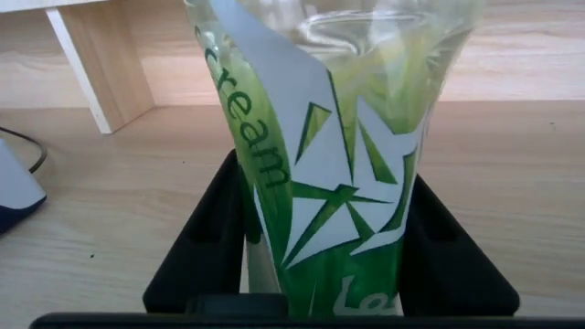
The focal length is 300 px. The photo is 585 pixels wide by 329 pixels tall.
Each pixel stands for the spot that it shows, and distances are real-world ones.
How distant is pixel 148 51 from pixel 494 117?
466 millimetres

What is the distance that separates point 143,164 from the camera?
0.315 meters

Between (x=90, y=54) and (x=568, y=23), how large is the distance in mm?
554

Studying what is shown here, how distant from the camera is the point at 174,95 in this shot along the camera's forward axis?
46.6 cm

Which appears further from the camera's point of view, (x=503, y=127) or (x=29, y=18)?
(x=29, y=18)

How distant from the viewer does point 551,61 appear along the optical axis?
34.1cm

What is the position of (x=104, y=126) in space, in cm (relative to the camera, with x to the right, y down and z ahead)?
(-25.1, -5.3, 39.6)

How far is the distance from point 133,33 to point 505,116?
49.8cm

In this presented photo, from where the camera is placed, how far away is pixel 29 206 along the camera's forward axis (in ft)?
0.850

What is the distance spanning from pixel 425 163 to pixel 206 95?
32.9 cm

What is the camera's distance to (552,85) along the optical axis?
0.352 meters

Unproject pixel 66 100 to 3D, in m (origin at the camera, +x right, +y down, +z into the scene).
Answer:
(-0.384, -0.111, 0.503)

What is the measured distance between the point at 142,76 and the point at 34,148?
0.557 ft

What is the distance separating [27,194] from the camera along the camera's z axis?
0.258 meters

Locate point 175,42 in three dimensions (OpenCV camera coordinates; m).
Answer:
(-0.165, -0.177, 0.422)

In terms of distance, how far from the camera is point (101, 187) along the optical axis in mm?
284

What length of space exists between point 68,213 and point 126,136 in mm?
156

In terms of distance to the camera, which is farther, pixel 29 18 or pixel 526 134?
pixel 29 18

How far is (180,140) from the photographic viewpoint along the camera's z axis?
35.7 centimetres

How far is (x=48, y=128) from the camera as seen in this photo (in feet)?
1.438
